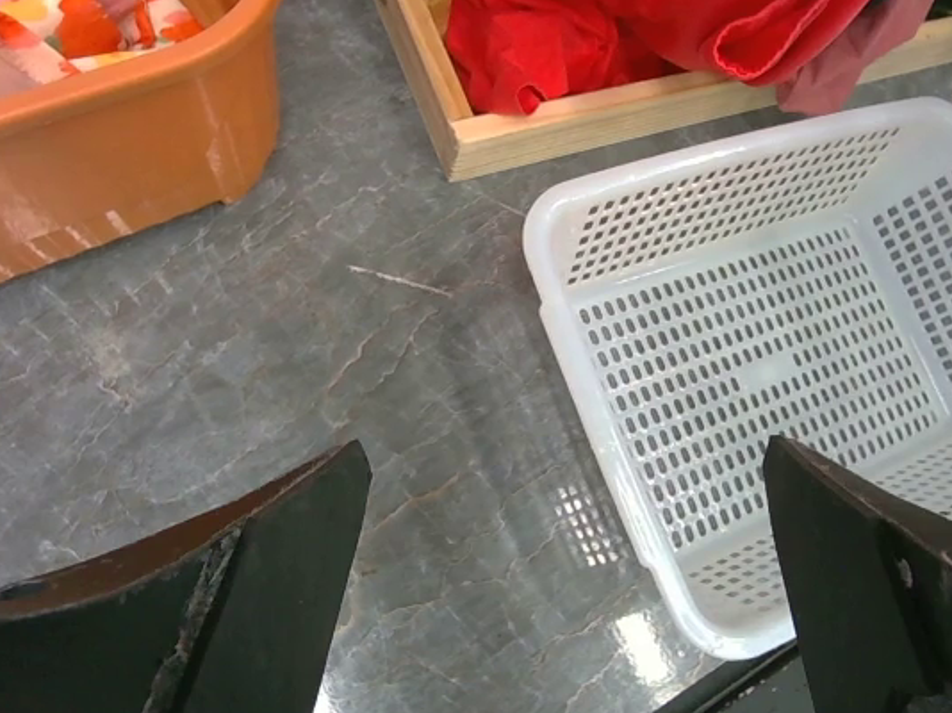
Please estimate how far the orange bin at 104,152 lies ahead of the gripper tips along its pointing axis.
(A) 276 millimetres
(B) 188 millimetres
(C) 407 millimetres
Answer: (B)
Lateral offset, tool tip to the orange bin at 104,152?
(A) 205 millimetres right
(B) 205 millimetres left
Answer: (B)
